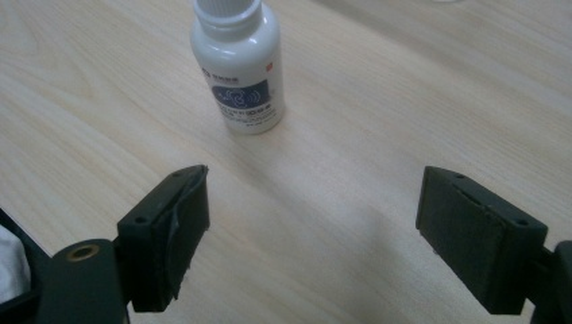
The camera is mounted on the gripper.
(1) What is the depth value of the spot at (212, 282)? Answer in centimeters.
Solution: 11.7
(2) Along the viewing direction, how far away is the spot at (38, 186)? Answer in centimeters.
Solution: 13.3
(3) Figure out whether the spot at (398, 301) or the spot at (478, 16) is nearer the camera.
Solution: spot at (398, 301)
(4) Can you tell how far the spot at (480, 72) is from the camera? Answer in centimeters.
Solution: 14.3
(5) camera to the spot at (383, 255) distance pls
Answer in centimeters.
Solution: 11.8
